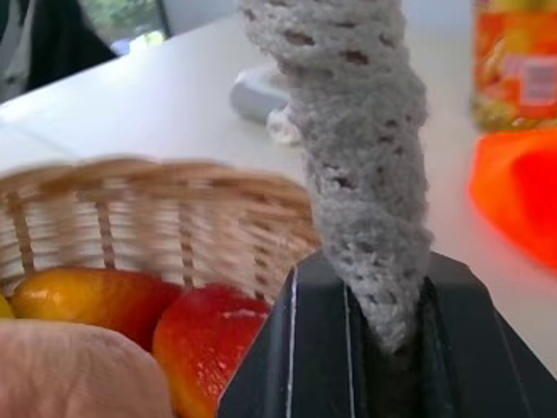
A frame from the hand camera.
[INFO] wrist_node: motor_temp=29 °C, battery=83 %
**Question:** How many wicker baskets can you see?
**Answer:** One

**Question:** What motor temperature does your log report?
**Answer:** 29 °C

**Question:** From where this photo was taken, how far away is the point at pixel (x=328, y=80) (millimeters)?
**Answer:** That's 66 mm.

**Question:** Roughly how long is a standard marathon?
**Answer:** About 42.2 kilometres

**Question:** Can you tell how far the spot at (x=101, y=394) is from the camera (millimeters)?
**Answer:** That's 119 mm.

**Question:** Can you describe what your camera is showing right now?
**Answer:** A rough, light grey object is held up close in a black gripper, with a wicker basket of fruit and some bright orange items on a white surface behind it.

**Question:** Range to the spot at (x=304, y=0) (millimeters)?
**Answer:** 64 mm.

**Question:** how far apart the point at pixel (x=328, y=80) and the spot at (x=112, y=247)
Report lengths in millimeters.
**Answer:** About 210 mm.

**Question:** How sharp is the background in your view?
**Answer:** Quite blurry

